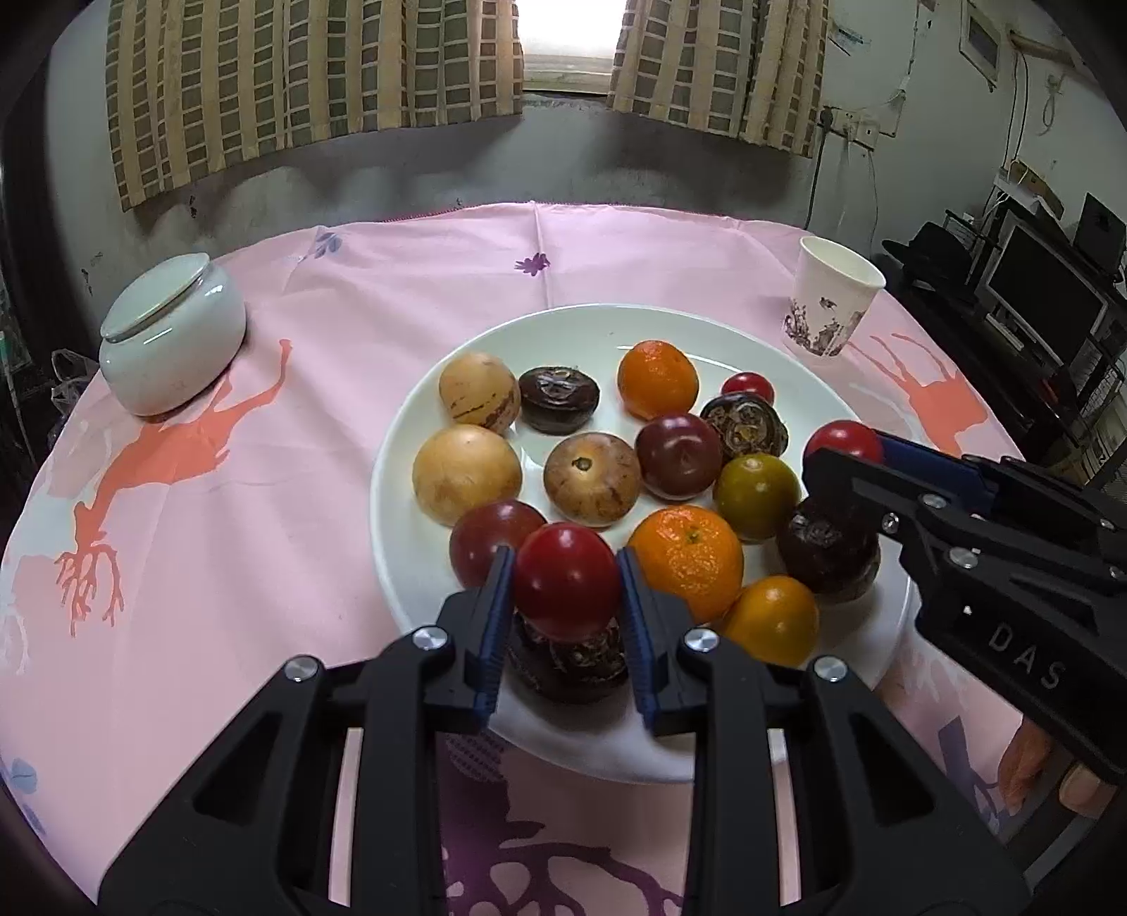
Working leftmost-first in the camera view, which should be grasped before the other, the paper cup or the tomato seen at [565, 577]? the tomato
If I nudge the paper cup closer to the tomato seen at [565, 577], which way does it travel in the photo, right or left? left
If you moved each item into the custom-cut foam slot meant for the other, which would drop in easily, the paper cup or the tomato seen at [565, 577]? the tomato
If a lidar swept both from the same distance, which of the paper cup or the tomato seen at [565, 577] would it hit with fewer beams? the tomato
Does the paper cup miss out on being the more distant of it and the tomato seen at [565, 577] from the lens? no
